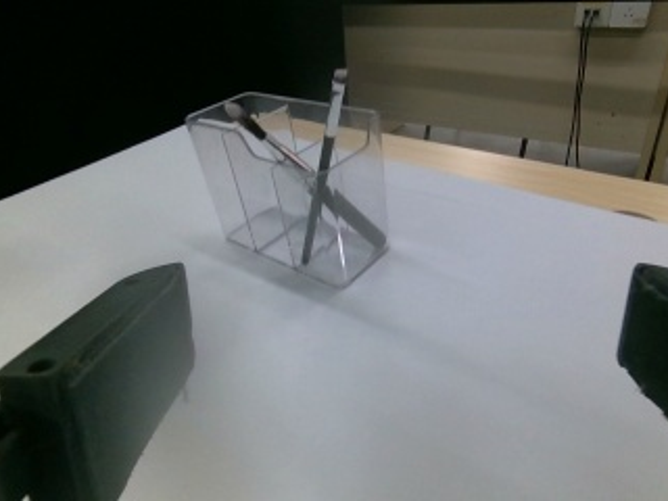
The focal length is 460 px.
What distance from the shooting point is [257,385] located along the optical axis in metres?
0.246

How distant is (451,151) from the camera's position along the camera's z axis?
0.497 m

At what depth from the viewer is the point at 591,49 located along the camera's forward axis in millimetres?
1173

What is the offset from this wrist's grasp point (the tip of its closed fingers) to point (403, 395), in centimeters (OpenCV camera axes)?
(1.9, 6.6, 11.4)

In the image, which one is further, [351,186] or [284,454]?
[351,186]

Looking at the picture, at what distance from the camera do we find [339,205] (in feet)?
0.885

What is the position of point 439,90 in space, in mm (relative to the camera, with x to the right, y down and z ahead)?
(355, -535, 1493)

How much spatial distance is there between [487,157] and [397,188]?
0.137m

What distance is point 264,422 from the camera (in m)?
0.226

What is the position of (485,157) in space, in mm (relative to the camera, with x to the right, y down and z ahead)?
(162, -99, 474)

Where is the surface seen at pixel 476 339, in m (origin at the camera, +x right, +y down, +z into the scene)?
(0.080, 0.049, 0.248)

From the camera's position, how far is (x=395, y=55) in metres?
1.518

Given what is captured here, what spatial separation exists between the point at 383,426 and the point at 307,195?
13.2 cm

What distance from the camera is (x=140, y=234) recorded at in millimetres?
397

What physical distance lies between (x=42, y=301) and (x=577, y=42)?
135.7cm

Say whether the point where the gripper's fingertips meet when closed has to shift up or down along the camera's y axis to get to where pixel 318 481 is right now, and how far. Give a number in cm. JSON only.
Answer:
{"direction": "down", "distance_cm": 9.4}

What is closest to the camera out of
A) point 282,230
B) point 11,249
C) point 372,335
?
point 372,335

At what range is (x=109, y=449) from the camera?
66mm

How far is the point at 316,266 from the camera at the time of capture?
0.991ft

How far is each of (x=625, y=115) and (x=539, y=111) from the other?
0.763 ft

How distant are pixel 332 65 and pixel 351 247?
1.125 meters

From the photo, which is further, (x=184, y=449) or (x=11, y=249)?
(x=11, y=249)

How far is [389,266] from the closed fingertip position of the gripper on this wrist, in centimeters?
20.2

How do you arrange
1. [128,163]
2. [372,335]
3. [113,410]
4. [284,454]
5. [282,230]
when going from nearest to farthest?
[113,410] < [284,454] < [372,335] < [282,230] < [128,163]

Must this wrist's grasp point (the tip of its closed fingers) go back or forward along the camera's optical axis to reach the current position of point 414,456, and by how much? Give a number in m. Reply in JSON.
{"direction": "forward", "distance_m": 0.088}

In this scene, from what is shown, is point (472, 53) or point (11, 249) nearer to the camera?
point (11, 249)

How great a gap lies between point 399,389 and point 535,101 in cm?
135.1
